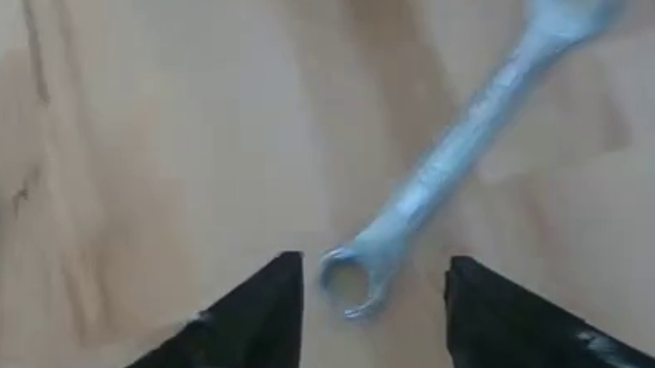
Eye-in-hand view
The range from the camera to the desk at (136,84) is 7.0 inches.
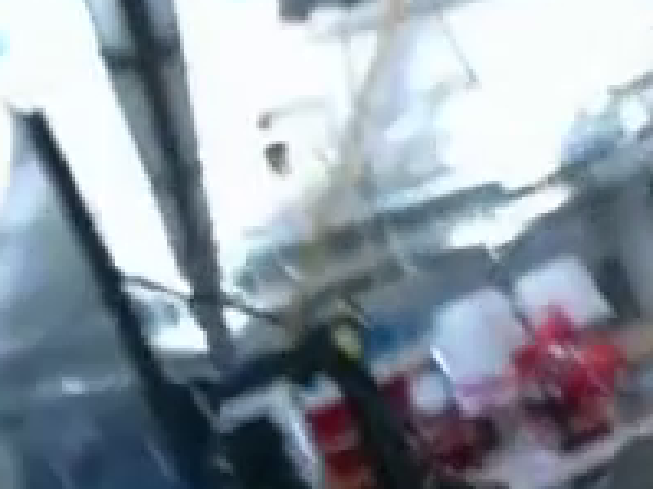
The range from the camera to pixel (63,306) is 34.3 inches.
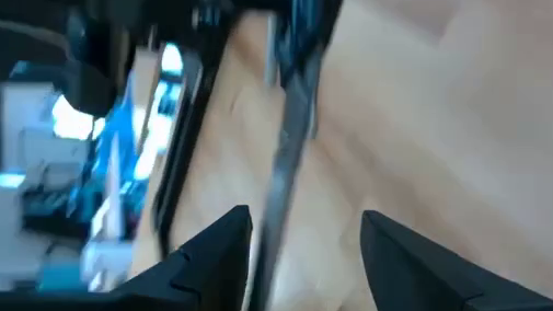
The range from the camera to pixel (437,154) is 7.1 inches.
